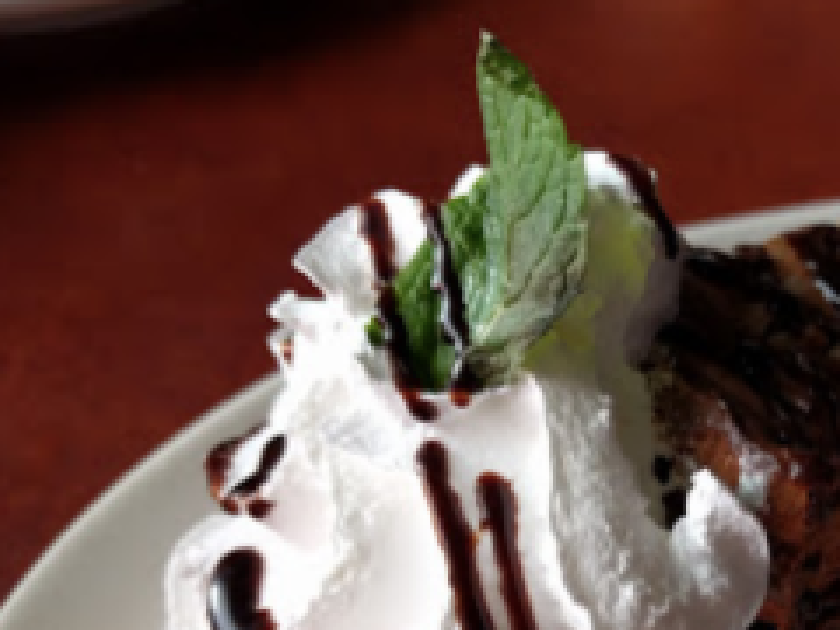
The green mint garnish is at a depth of eleven inches.
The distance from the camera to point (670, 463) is twelve inches.
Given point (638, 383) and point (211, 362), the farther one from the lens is point (211, 362).
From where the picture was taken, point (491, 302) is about eleven inches away.
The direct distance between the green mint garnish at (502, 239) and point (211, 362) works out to five inches.
